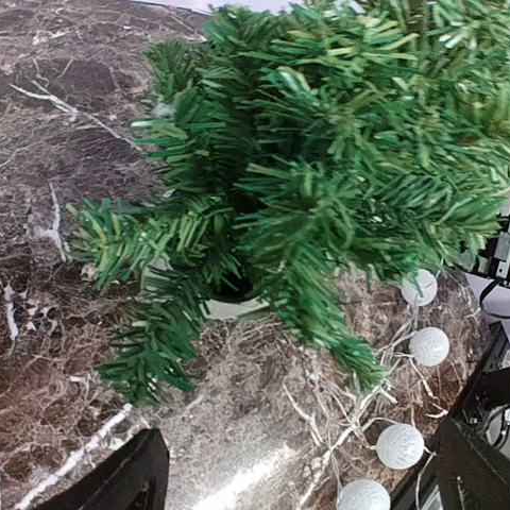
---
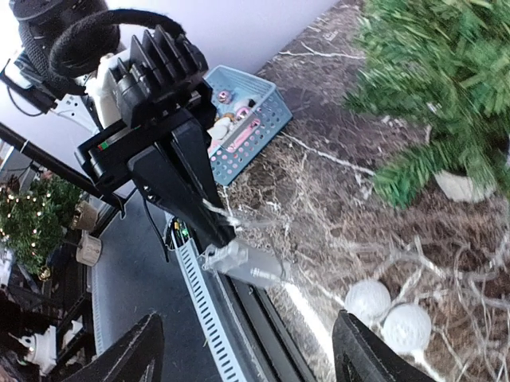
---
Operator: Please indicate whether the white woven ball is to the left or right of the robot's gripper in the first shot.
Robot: Right
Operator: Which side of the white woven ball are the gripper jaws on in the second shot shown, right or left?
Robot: Left
